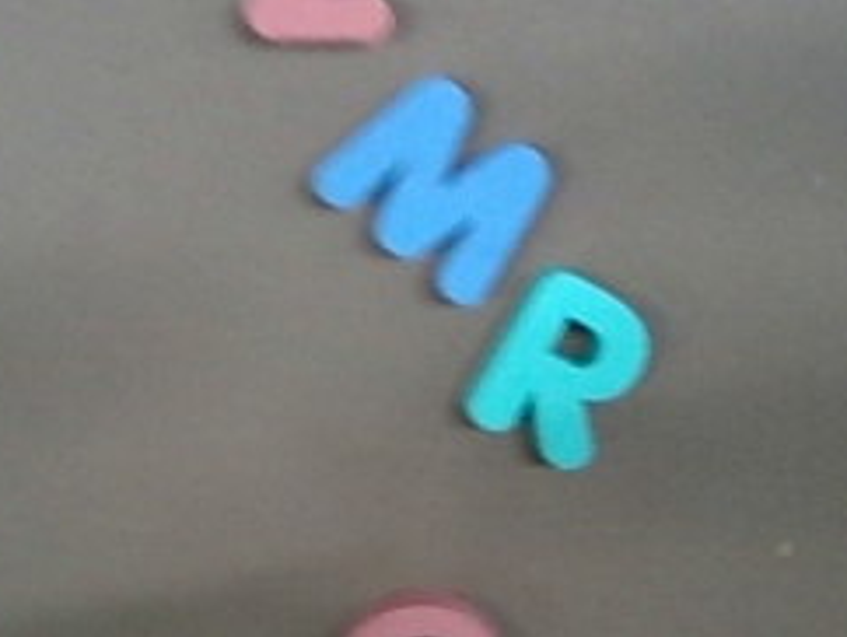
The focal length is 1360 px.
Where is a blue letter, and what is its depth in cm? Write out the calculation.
Position in the image: (404, 152)
Edges: (367, 124), (518, 244)
Apparent span = sqrt((518 - 367)^2 + (244 - 124)^2) = 193 px
Actual span ≈ 3.5 cm
Depth = focal length * actual span / apparent span = 1360 * 3.5 / 193 = 24.7 cm
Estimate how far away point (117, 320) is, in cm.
25.7
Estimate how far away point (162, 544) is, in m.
0.266
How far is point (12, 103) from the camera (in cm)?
24.9
